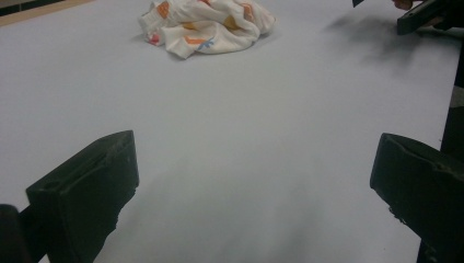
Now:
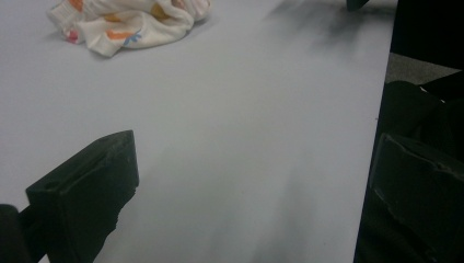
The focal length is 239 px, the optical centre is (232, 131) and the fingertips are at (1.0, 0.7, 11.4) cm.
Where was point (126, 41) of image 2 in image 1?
[200, 46]
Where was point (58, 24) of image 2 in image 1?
[145, 28]
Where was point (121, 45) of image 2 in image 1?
[195, 50]
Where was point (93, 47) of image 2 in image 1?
[171, 49]
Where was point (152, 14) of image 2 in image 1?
[224, 25]
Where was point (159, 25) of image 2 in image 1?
[229, 35]
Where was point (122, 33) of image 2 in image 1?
[196, 39]
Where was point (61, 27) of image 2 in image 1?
[147, 31]
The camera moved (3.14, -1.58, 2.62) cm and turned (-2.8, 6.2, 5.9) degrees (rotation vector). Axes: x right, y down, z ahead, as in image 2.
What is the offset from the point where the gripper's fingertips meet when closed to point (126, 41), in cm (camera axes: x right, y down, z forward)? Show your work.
Same point in image 1: (200, 46)
Lens distortion: small
With the camera's turn undone = (200, 46) rotated by (2.8, -6.2, -5.9) degrees = (163, 36)
Disparity in x = 163 - 126 = 37 px
Pixels from centre = 163 - 232 = -69 px
Depth = (focal length * move right - pixels from centre * move ahead) / disparity = (239 * 3.14 - (-69) * 2.62) / 37 = (750.46 - (-180.78)) / 37 = 931.24 / 37 = 25.2 cm
Right of the camera: about -11.3 cm
Down from the camera: about -9.7 cm
From the fingertips = (right, down, depth) - fingertips = (-11.3, -9.7, 25.2) - (1.0, 0.7, 11.4) = (-12.3, -10.4, 13.8) cm
Is that point where the fingertips would close? no
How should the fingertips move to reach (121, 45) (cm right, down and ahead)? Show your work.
Same point in image 1: (195, 50)
Lens distortion: small
With the camera's turn undone = (195, 50) rotated by (2.8, -6.2, -5.9) degrees = (158, 40)
Disparity in x = 158 - 121 = 37 px
Pixels from centre = 158 - 232 = -74 px
Depth = (focal length * move right - pixels from centre * move ahead) / disparity = (239 * 3.14 - (-74) * 2.62) / 37 = (750.46 - (-193.88)) / 37 = 944.34 / 37 = 25.5 cm
Right of the camera = (x - centre x) * depth / focal length = (121 - 232) * 25.5 / 239 = -11.8 cm
Down from the camera = (y - centre y) * depth / focal length = (45 - 131) * 25.5 / 239 = -9.2 cm
From the fingertips = (right, down, depth) - fingertips = (-11.8, -9.2, 25.5) - (1.0, 0.7, 11.4) = (-12.8, -9.9, 14.1) cm
Is that point where the fingertips would close? no
